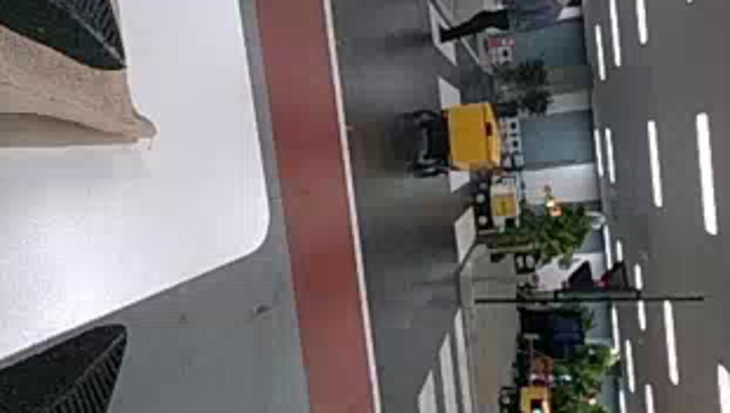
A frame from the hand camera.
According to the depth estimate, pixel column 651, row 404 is nine hundred thirty-nine centimetres from the camera.
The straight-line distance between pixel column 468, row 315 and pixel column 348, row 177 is four hundred two centimetres.
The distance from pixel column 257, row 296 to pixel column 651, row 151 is seven hundred fifty-three centimetres.
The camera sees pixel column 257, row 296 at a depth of one hundred ninety-three centimetres.
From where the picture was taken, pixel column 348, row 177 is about three hundred five centimetres away.
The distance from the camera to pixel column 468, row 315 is six hundred fifty centimetres.
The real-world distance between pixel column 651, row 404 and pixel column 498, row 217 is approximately four hundred forty-nine centimetres.
